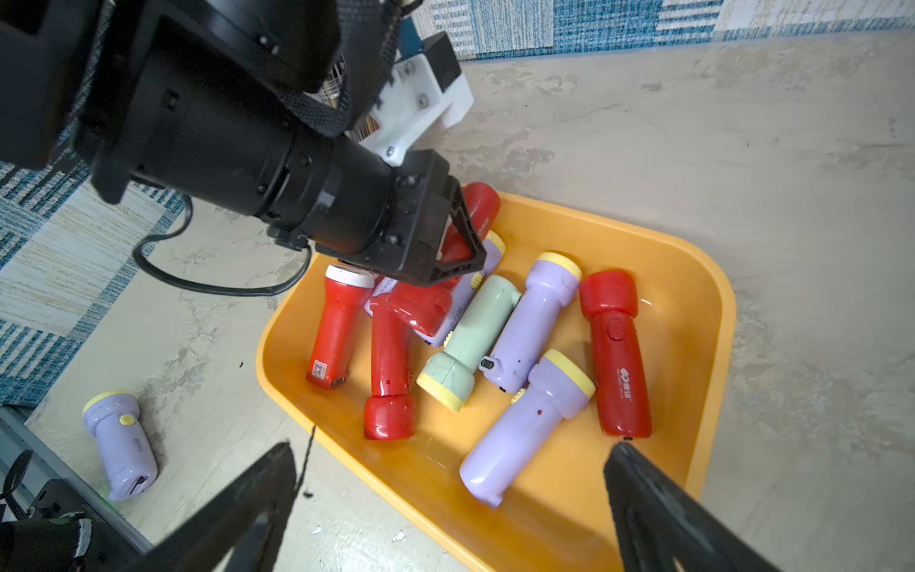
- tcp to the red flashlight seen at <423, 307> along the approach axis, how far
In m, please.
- Roughly 0.171 meters.
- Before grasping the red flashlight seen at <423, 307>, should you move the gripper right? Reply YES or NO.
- NO.
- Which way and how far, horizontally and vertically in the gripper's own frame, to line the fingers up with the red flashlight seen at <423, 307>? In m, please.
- Left by 0.026 meters; down by 0.050 meters.
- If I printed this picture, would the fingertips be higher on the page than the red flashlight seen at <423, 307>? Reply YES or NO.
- NO.
